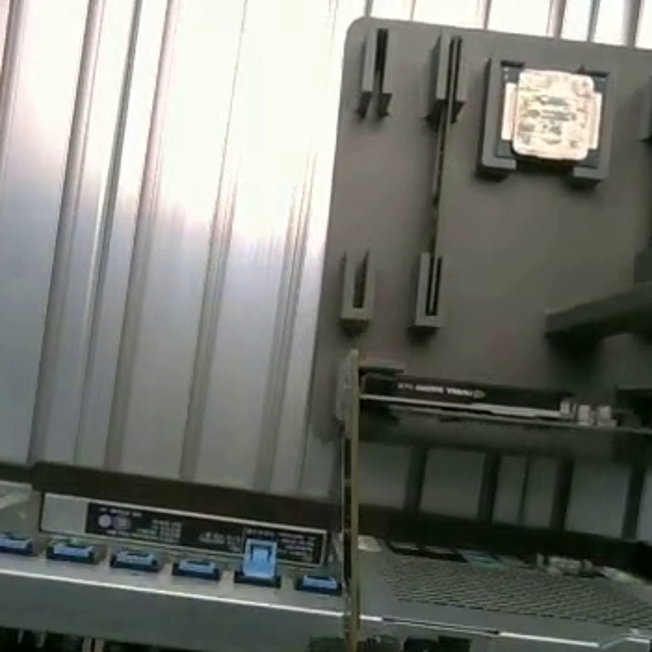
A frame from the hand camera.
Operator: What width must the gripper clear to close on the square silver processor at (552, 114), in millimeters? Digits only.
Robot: 49
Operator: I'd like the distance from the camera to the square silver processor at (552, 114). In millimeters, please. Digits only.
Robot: 364
